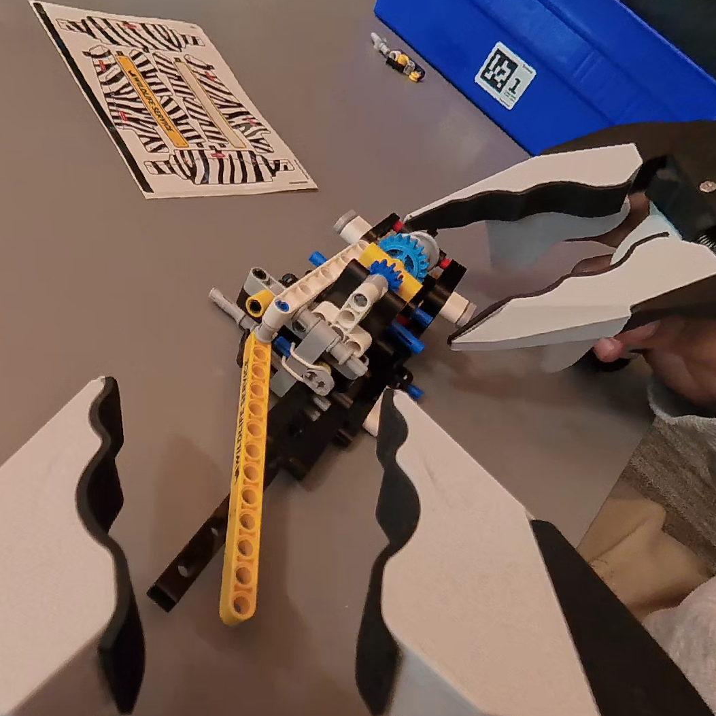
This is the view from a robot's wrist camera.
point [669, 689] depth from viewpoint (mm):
67
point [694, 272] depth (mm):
245
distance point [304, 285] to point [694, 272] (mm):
152
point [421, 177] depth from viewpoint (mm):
398
